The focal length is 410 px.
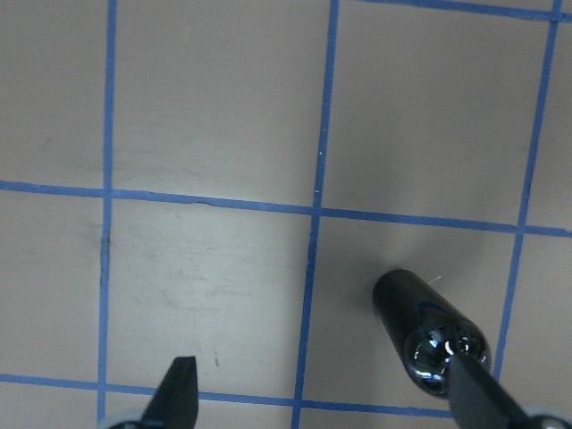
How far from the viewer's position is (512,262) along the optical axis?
1.608 ft

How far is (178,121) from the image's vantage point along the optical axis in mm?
465

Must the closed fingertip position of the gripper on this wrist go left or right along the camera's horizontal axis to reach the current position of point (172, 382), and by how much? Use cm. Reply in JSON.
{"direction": "left", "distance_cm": 4.7}

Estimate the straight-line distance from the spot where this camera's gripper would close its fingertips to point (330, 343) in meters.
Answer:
0.36

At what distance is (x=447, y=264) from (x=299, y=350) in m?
0.20

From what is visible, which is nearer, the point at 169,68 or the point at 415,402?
the point at 169,68

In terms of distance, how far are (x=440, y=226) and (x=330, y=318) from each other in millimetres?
169

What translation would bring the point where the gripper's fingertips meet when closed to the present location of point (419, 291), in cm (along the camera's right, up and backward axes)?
(11.5, -1.8, -24.3)

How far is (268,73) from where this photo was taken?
460 millimetres

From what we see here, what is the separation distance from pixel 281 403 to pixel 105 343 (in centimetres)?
22.6

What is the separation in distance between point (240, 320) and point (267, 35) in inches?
12.94

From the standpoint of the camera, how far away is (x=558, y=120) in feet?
1.54

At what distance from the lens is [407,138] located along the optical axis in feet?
1.54

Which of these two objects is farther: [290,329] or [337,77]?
[290,329]

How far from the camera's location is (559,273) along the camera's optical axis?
49.2 cm

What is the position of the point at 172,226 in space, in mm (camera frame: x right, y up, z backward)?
(-136, -15, -481)

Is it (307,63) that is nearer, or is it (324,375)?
(307,63)

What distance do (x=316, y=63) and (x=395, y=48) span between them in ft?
0.29

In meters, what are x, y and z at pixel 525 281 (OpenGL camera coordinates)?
(0.282, -0.081, -0.493)

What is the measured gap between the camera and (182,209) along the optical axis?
47.8 cm

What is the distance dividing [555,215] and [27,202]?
2.015 ft

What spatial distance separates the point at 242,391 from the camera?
1.665 feet

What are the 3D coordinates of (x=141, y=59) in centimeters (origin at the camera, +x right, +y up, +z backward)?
(-16.4, 17.1, -45.6)

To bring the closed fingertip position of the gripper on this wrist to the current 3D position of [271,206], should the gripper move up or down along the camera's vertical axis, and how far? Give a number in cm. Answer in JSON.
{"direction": "up", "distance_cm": 6.7}

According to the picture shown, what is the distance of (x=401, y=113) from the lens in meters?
0.47
